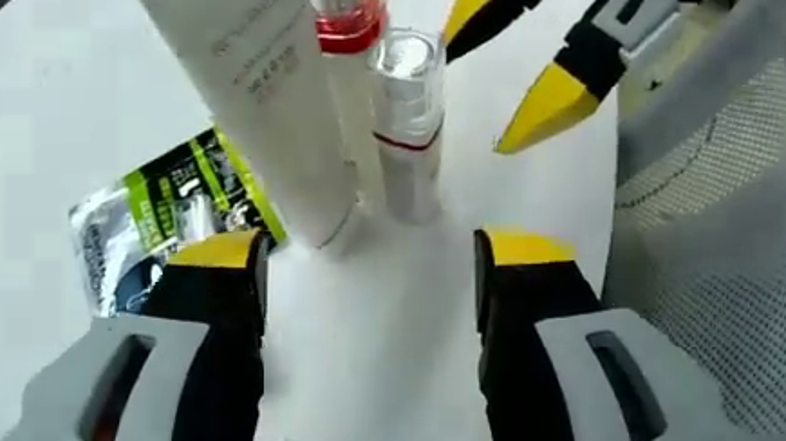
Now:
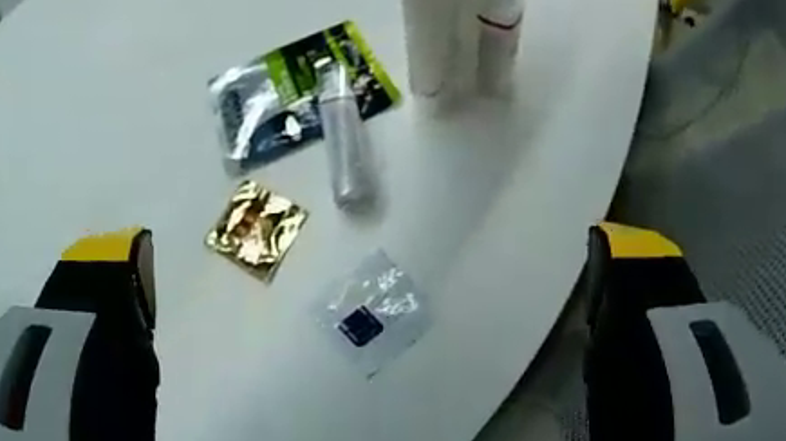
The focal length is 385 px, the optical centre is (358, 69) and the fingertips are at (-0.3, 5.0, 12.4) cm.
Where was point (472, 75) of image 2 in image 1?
[381, 200]
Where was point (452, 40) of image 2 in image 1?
[338, 166]
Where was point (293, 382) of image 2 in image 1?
out of view
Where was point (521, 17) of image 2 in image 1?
[439, 129]
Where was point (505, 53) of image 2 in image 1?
[421, 177]
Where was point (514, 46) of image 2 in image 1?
[433, 166]
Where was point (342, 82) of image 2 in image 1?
[203, 221]
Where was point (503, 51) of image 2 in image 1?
[418, 175]
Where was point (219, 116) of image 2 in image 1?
[82, 259]
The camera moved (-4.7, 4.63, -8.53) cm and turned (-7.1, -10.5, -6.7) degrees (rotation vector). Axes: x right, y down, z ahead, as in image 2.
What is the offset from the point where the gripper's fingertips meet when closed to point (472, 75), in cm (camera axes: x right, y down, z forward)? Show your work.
Match in image 1: (381, 200)
Lens distortion: small
Without the rotation = (381, 200) rotated by (7.1, 10.5, 6.7) degrees = (439, 157)
Parallax in y = 157 - 75 = 82 px
Pixels from centre = 157 - 69 = 88 px
Depth = (focal length * move down - pixels from centre * move ahead) / parallax = (385 * 4.63 - 88 * (-8.53)) / 82 = (1782.55 - (-750.64)) / 82 = 2533.19 / 82 = 30.9 cm
Right of the camera ≈ 9.4 cm
Down from the camera ≈ 0.4 cm
Offset = (right, down, depth) - fingertips = (9.4, 0.4, 30.9) - (-0.3, 5.0, 12.4) = (9.7, -4.6, 18.5) cm
Between the fingers? no
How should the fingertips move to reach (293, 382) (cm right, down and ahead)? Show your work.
Match in image 1: out of view, so can't triangulate
Depth ≈ 17.9 cm
Right of the camera ≈ -4.1 cm
Down from the camera ≈ 19.6 cm
Offset = (right, down, depth) - fingertips = (-4.1, 19.6, 17.9) - (-0.3, 5.0, 12.4) = (-3.8, 14.6, 5.5) cm
Between the fingers? no
